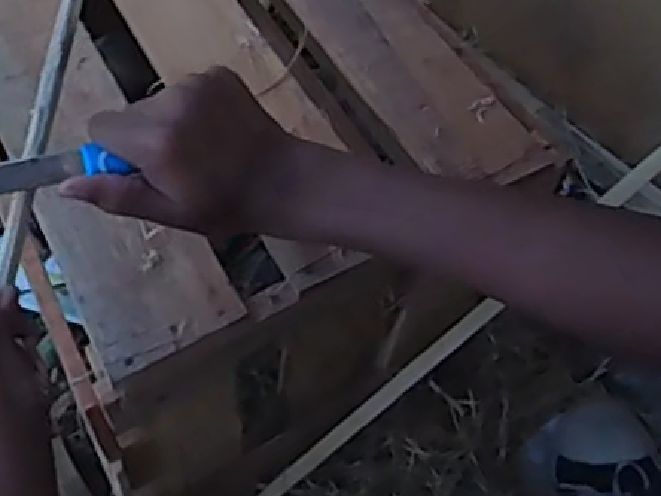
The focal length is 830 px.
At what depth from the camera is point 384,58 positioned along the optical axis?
2.048ft

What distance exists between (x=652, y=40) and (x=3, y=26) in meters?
0.593

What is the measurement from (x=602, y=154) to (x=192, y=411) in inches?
20.78

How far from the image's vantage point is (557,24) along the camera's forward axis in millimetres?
872

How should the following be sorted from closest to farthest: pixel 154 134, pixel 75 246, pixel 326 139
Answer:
pixel 154 134
pixel 75 246
pixel 326 139

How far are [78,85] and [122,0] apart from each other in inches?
4.09

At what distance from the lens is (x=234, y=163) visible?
43.1 cm

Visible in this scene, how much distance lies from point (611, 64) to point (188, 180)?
588 mm

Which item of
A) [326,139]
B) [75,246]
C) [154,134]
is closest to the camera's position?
[154,134]

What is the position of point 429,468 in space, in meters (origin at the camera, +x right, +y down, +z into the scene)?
(0.091, 0.195, 0.786)

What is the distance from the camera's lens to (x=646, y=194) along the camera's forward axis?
863mm

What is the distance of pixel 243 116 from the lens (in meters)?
0.435

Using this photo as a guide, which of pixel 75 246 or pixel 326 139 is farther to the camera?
pixel 326 139

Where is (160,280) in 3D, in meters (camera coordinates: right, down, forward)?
(-0.103, 0.018, 0.513)

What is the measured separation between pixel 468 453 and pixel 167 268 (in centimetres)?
39.8

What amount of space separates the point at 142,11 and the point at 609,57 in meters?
0.487

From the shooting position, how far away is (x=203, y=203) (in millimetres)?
429

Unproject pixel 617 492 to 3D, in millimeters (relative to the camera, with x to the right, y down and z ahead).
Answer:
(247, 205, 742)

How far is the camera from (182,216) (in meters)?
0.429

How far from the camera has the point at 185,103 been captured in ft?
1.363

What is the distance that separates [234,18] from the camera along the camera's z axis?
0.636 m
